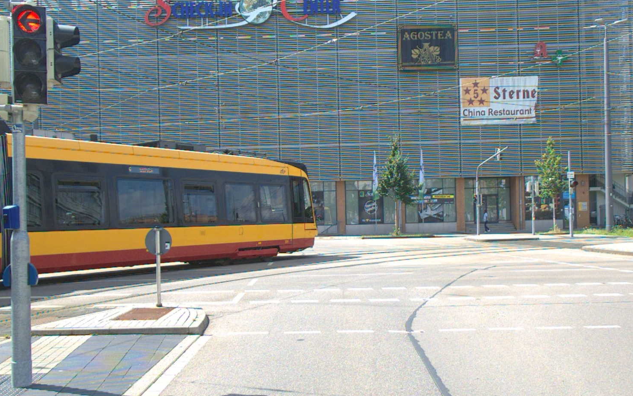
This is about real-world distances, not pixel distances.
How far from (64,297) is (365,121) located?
5009 cm

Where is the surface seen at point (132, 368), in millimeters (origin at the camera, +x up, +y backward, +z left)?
(-1604, -6879, 1820)

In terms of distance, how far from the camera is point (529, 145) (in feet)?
201

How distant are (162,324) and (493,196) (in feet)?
190

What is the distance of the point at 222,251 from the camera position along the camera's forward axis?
21.0m

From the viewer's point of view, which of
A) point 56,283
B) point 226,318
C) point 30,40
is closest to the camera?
point 30,40

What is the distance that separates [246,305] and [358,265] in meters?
8.61

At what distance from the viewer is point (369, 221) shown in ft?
204

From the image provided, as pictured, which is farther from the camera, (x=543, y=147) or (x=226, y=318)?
(x=543, y=147)

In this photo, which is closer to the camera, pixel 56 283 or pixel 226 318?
pixel 226 318

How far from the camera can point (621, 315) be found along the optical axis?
10193 mm

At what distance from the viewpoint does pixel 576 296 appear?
12.3 m

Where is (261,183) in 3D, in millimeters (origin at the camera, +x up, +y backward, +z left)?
(441, -22745, 1798)

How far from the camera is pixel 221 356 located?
7.40 metres

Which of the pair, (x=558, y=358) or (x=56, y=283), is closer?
(x=558, y=358)

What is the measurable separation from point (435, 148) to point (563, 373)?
184 ft

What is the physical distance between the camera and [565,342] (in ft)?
26.8

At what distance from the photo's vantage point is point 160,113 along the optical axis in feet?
206

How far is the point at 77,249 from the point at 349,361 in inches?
450

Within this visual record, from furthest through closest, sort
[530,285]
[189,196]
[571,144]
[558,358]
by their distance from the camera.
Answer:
1. [571,144]
2. [189,196]
3. [530,285]
4. [558,358]

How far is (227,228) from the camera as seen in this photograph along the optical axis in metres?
21.2

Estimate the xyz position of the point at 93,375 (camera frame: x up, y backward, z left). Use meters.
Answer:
(-1.59, -6.58, 2.10)

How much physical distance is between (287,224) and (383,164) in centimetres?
3878
